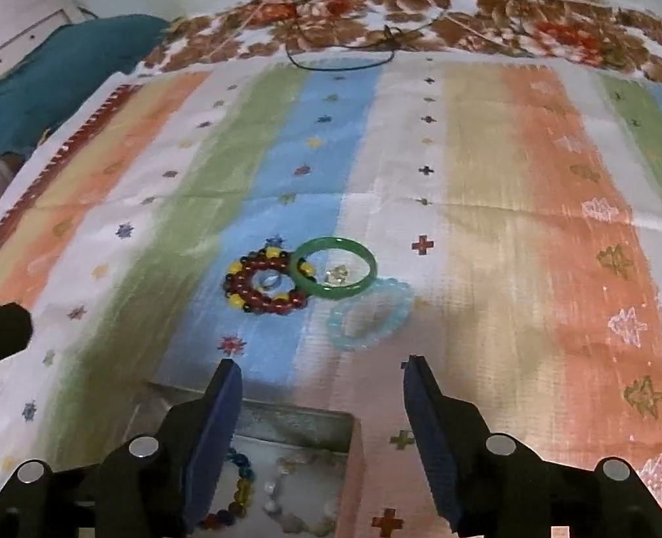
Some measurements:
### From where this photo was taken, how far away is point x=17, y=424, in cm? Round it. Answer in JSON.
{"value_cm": 27}

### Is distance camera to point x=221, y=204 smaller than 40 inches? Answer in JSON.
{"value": true}

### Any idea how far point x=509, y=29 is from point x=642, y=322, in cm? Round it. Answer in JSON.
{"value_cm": 66}

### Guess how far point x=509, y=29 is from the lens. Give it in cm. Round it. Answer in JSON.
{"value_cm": 65}

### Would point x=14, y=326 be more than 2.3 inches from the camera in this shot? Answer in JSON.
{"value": true}

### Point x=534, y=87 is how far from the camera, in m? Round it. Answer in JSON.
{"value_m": 0.53}

